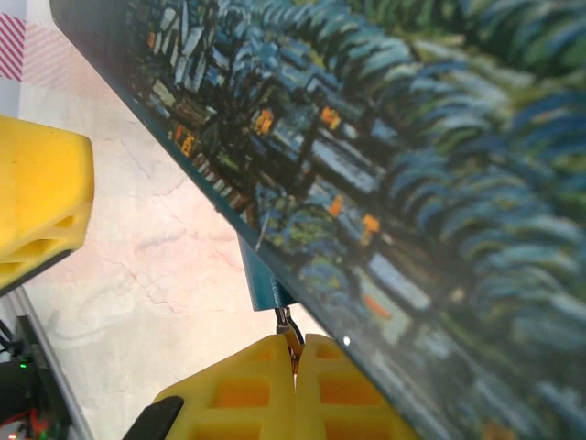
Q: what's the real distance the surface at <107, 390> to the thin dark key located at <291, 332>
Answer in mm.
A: Roughly 245 millimeters
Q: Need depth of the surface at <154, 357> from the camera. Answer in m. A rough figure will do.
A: Roughly 0.22 meters
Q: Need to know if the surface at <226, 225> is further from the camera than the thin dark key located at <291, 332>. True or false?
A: True
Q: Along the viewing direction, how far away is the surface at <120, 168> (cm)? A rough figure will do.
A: Roughly 26 centimeters
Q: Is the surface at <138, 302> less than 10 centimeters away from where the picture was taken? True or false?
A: False
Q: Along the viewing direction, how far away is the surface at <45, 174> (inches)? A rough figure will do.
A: Roughly 3 inches
